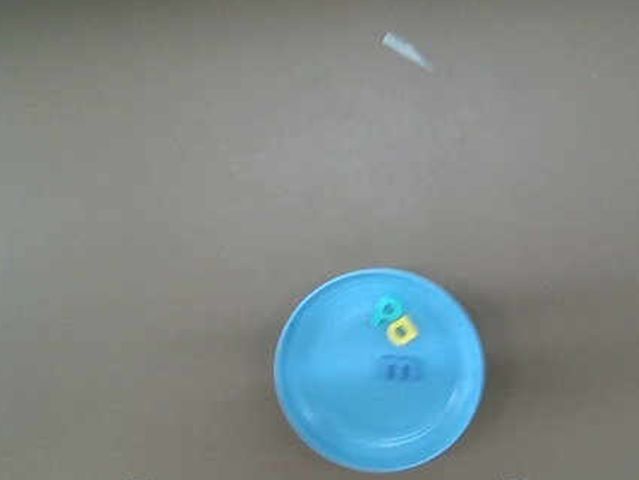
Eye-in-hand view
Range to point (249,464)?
Estimated at 58.7cm.
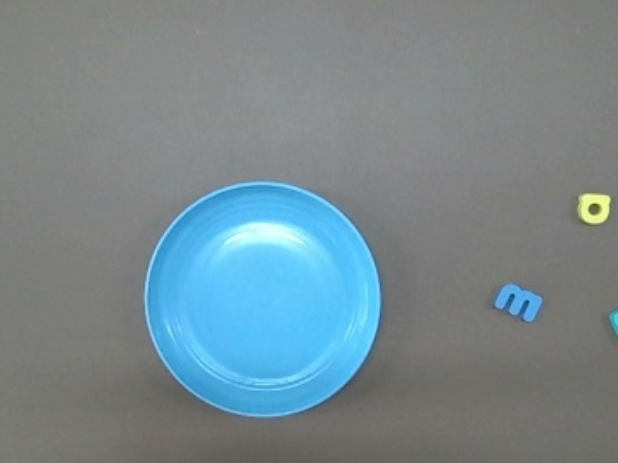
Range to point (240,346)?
Estimated at 57.0cm.
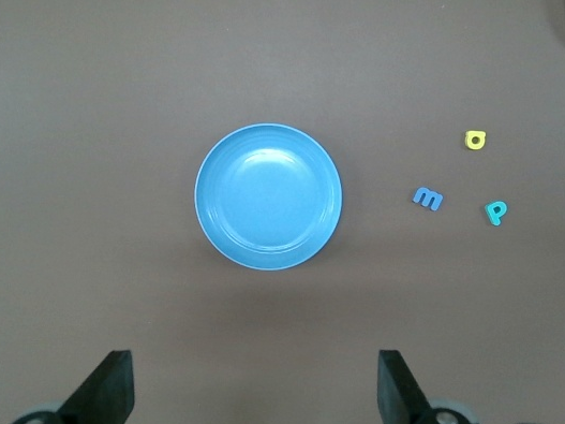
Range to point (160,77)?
Estimated at 56.3cm.
